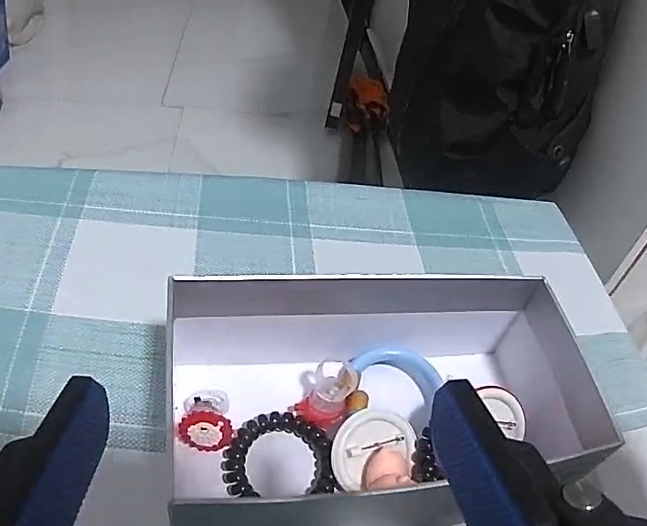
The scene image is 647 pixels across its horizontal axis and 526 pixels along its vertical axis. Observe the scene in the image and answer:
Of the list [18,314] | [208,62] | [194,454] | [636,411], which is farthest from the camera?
[208,62]

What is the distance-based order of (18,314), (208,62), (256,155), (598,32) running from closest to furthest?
(18,314)
(598,32)
(256,155)
(208,62)

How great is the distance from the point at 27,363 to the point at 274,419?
12.2 centimetres

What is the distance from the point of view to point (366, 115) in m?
1.145

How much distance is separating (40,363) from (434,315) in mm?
190

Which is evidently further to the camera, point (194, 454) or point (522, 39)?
point (522, 39)

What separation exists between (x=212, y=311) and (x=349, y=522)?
104 millimetres

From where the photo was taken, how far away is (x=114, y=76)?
122.5 centimetres

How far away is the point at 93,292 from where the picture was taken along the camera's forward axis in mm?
270

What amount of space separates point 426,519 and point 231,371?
0.375 ft

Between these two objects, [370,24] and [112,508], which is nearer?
[112,508]

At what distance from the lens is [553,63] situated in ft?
1.469

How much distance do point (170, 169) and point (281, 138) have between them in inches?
10.52

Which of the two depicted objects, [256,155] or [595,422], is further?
[256,155]

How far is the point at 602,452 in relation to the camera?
0.194 meters

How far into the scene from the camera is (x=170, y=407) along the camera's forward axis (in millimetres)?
173

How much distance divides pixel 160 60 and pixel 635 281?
4.086 feet

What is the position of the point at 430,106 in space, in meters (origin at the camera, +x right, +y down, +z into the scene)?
(0.117, -0.167, 0.560)

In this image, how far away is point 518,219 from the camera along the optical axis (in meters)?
0.392

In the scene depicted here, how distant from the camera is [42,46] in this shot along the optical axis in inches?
50.46

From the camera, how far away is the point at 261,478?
21.9cm

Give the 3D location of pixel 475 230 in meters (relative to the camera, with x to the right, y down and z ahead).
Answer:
(0.108, -0.023, 0.374)

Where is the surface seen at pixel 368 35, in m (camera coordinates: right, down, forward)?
(0.137, -0.634, 1.429)
